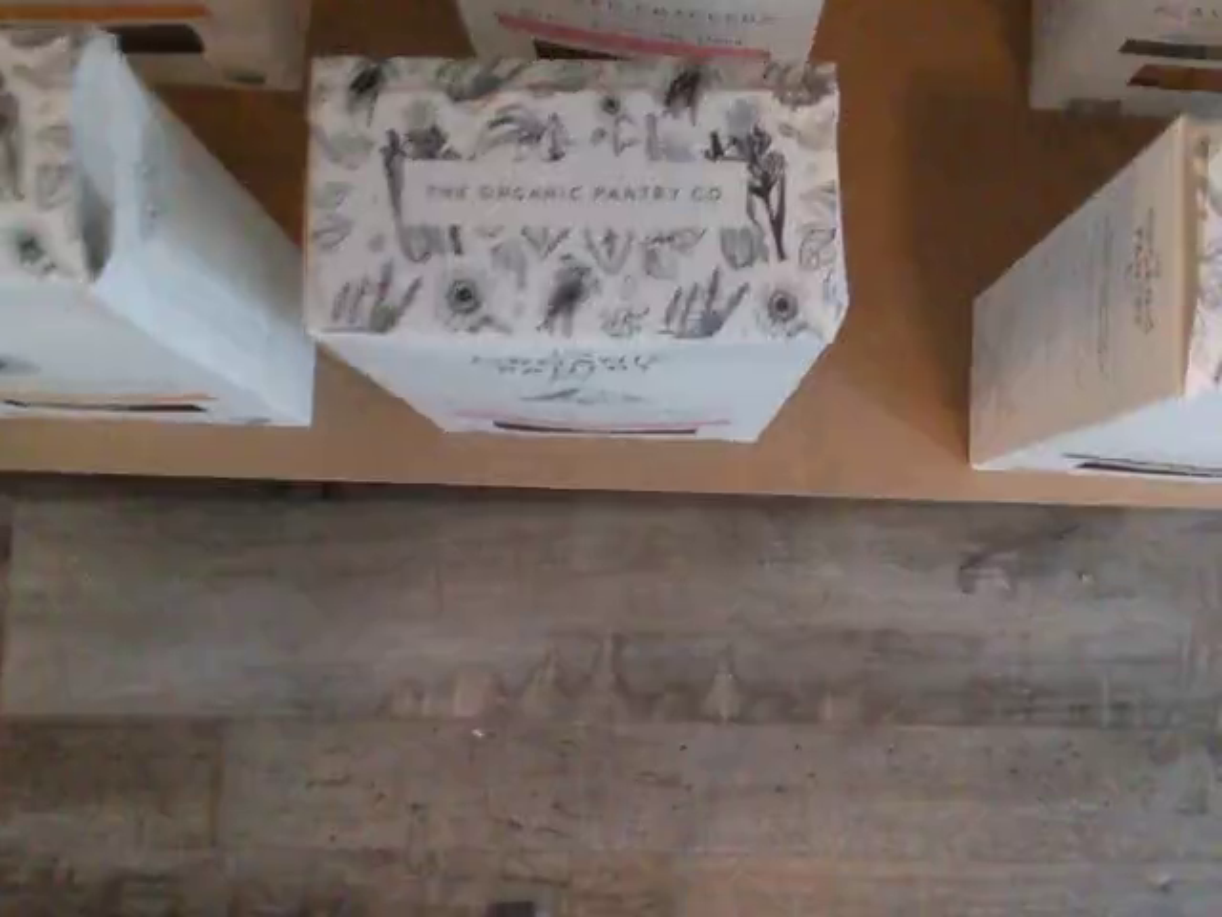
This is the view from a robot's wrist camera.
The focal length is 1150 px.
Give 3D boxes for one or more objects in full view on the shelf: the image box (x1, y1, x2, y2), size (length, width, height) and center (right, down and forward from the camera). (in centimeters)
1. white floral cardboard box: [307, 57, 848, 441], [11.8, 6.7, 18.8], [-0.6, -4.5, 34.7] cm

